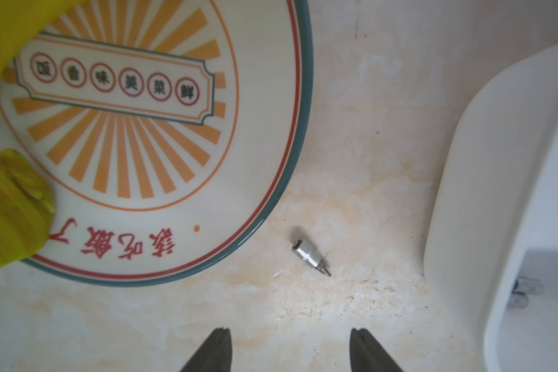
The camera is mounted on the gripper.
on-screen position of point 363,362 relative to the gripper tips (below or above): below
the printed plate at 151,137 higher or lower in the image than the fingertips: higher
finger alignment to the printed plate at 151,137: left 0.07 m, up 0.06 m
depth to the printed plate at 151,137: 0.12 m
